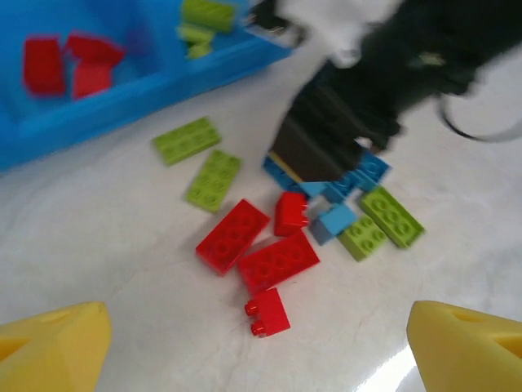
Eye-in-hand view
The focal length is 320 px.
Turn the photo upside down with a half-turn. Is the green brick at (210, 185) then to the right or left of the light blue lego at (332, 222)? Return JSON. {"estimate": "right"}
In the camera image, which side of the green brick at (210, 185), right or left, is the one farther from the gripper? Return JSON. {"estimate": "left"}
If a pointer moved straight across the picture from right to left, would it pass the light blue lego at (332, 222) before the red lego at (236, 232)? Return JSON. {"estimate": "yes"}
